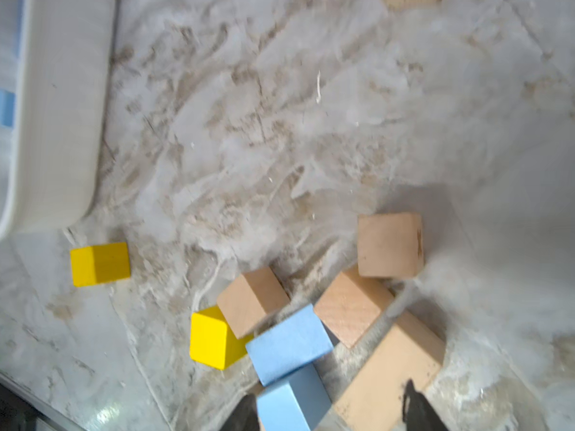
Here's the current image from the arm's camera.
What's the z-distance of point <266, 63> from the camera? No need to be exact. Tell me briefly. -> Depth: 23 cm.
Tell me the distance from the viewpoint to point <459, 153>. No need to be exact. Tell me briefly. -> Its depth is about 17 cm.
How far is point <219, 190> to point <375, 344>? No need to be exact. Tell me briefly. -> Somewhere around 15 cm.
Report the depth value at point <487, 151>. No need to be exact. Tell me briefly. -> The camera is 16 cm from point <487, 151>.
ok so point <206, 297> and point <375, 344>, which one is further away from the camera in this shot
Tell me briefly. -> Farther: point <206, 297>
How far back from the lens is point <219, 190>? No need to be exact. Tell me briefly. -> Maybe 25 cm.
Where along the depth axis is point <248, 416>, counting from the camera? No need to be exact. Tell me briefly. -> Roughly 8 cm from the viewpoint.
